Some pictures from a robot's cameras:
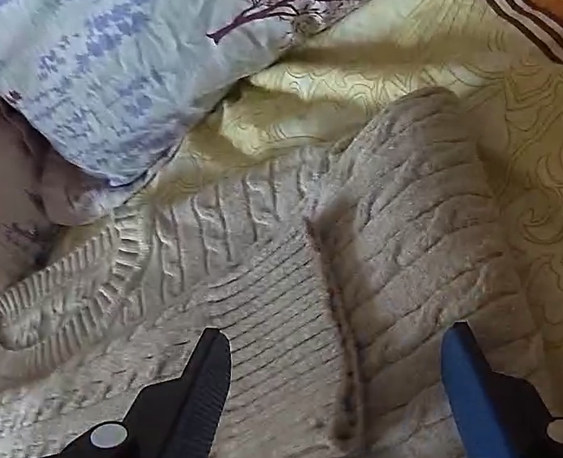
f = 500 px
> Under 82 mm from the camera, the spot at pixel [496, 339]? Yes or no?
No
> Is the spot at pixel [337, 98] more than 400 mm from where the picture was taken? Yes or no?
No
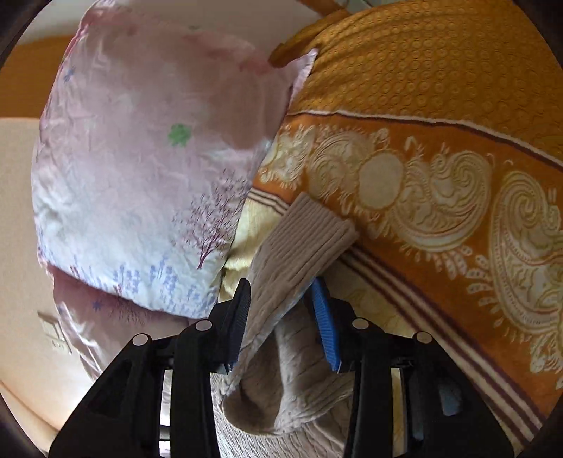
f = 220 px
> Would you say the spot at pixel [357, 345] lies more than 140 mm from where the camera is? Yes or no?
No
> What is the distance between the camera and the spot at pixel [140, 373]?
48 mm
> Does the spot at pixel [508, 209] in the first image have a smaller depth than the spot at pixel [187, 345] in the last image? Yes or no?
No
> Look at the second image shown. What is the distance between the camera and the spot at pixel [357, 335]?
70 mm
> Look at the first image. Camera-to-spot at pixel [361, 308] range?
157 mm
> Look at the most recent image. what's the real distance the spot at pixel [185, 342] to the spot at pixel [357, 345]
62 mm
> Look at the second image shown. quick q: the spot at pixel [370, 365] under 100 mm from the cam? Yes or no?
Yes
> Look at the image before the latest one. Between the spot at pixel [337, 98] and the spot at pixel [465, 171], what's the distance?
102 mm
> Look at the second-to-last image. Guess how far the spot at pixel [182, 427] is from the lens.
86 mm
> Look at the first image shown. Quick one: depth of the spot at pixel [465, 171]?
152 mm
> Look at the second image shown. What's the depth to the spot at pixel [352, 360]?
63 mm
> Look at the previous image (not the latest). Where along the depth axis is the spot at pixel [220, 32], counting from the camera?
232 mm
